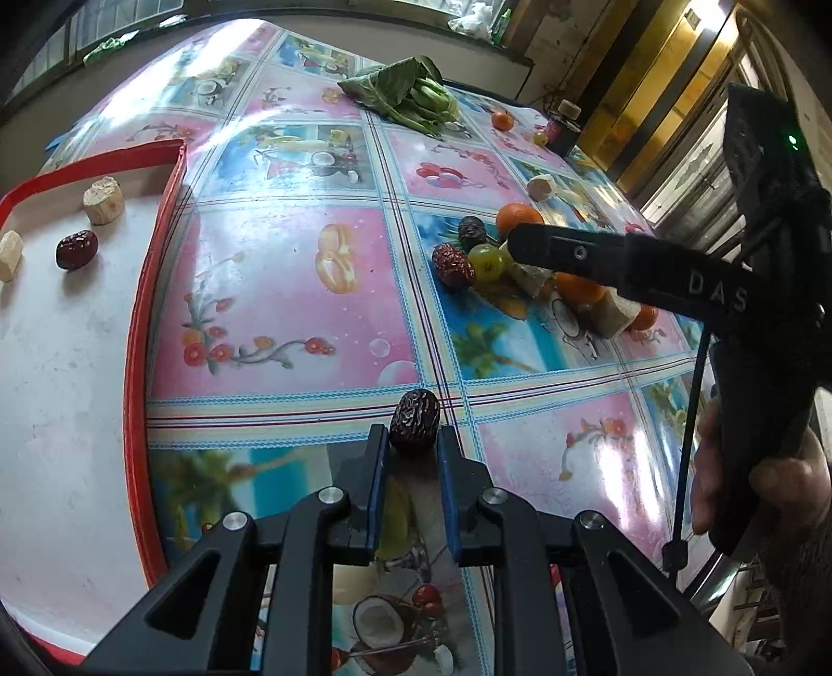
In image coordinates, is the red tray near 156,249 located right or left of the wrinkled red date?
left
Based on the image, is the wrinkled red date less than 3 centimeters across?
yes
Moving the wrinkled red date toward the red tray near 156,249: up or down, as seen in the picture?
up
